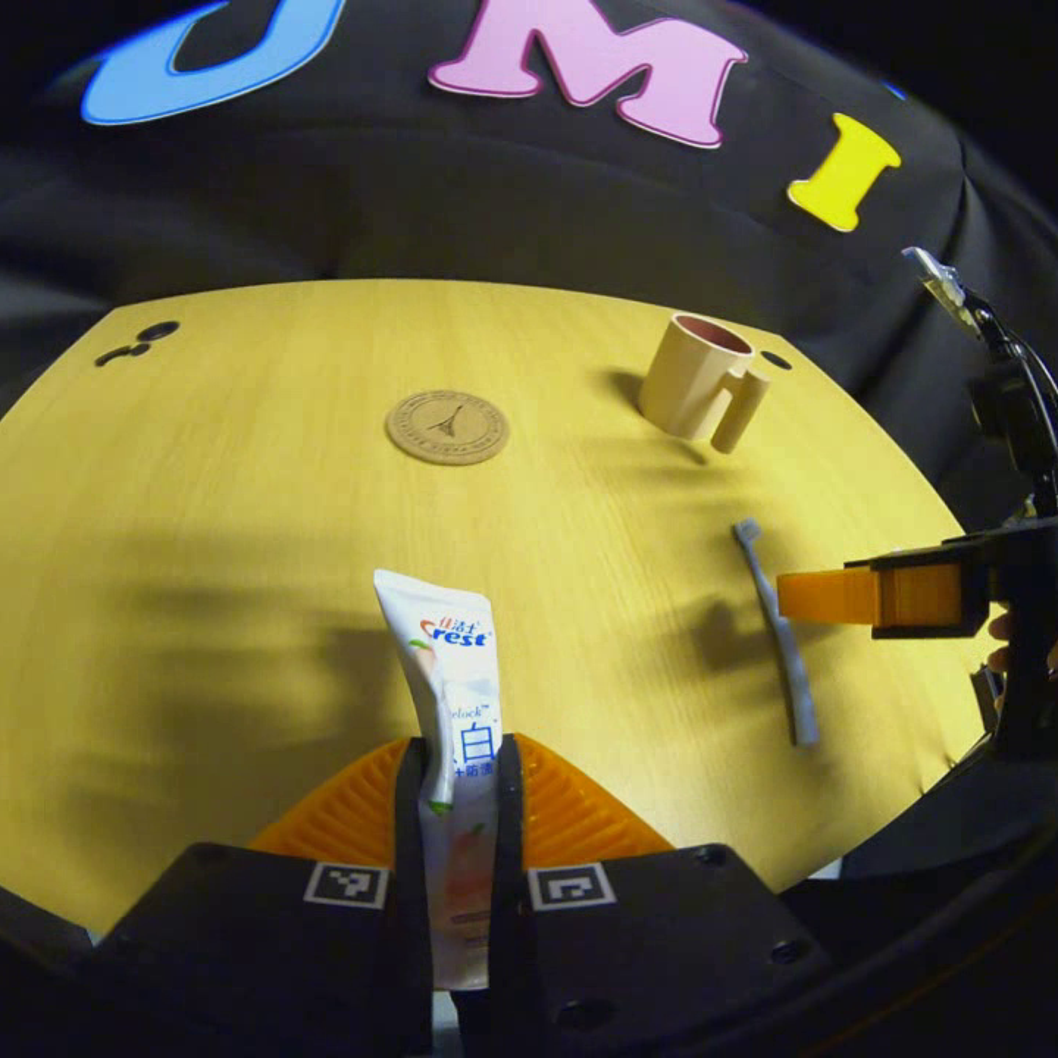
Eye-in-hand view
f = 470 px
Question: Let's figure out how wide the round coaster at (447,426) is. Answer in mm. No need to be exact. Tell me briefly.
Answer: About 91 mm, judging by the image.

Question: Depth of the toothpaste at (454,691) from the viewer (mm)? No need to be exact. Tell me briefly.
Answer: Maybe 126 mm.

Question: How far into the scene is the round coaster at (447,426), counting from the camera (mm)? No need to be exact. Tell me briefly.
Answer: Close to 336 mm.

